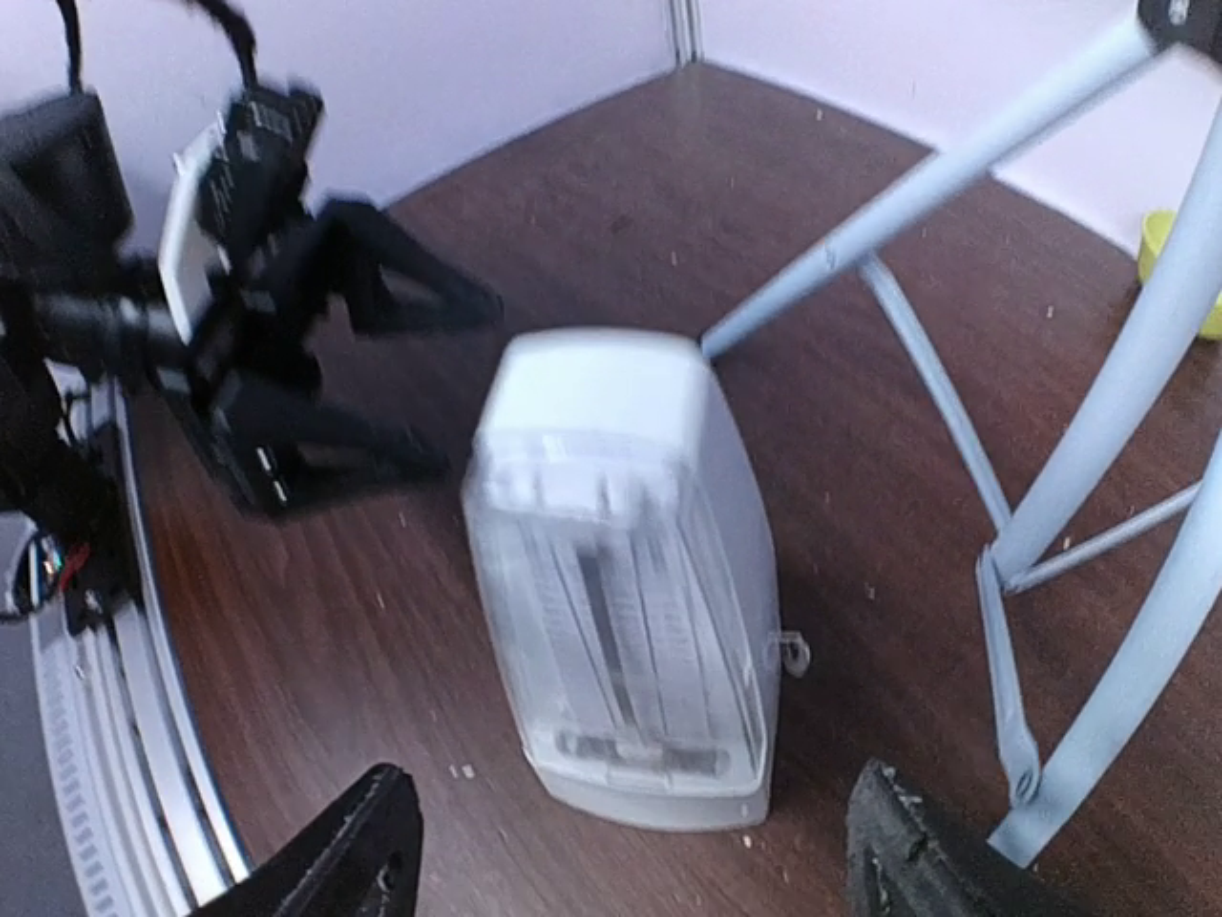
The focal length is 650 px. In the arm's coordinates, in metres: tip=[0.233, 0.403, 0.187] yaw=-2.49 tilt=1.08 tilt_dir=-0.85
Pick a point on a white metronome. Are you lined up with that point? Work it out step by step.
White metronome: at (621, 539)
Going straight down, the gripper lands at: (689, 852)
Offset right in the picture ≈ 0.000 m
Offset up in the picture ≈ 0.041 m
Picture right, in the arm's axes = (cos(yaw), sin(yaw)) = (cos(-2.49), sin(-2.49)) = (-0.795, -0.606)
Picture up, in the arm's axes = (-sin(yaw), cos(yaw)) = (0.606, -0.795)
Move = offset right * picture right + offset up * picture up = 0.000 * (-0.795, -0.606) + 0.041 * (0.606, -0.795) = (0.025, -0.033) m
Target = tip + move = (0.233, 0.403) + (0.025, -0.033) = (0.258, 0.370) m
Distance to move = sqrt(0.025^2 + (-0.033)^2) = 0.041 m
Lined up (within 0.02 m)? 0.041 >= 0.02, so no
